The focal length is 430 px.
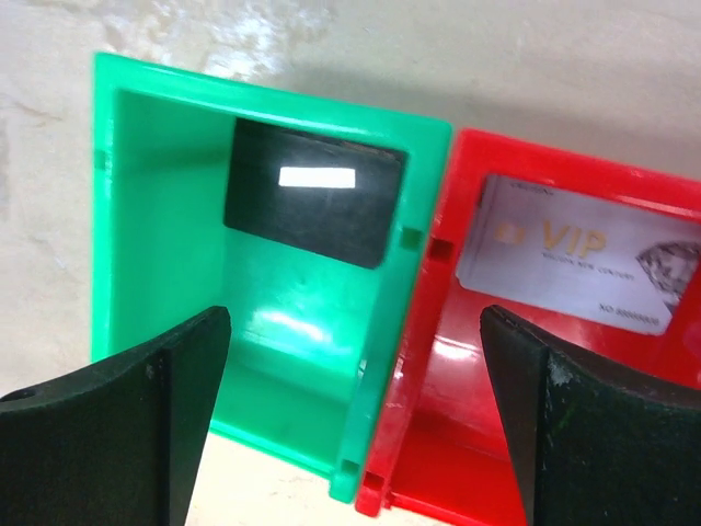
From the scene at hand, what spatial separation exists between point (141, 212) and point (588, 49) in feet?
0.617

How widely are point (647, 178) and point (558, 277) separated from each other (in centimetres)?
9.0

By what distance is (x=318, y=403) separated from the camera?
23.9cm

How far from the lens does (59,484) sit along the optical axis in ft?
0.217

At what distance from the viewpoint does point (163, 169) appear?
171 millimetres

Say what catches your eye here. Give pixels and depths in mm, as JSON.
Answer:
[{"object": "green bin", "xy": [105, 219], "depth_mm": 153}]

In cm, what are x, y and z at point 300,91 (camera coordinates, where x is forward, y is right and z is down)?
(20.3, -2.7, -8.4)

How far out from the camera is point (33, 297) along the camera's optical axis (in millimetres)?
286

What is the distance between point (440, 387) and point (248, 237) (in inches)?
5.08

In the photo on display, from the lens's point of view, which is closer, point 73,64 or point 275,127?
point 275,127

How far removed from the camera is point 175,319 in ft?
0.688

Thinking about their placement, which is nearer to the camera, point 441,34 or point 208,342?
point 208,342

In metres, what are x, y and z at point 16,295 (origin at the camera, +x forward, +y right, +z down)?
(0.290, -0.233, 0.018)

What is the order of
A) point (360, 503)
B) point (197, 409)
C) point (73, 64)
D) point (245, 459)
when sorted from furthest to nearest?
1. point (245, 459)
2. point (73, 64)
3. point (360, 503)
4. point (197, 409)

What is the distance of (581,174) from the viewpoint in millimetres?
115

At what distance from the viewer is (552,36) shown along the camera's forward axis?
172 millimetres

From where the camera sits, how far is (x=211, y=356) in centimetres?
13.0

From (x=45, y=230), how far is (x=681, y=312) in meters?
0.350
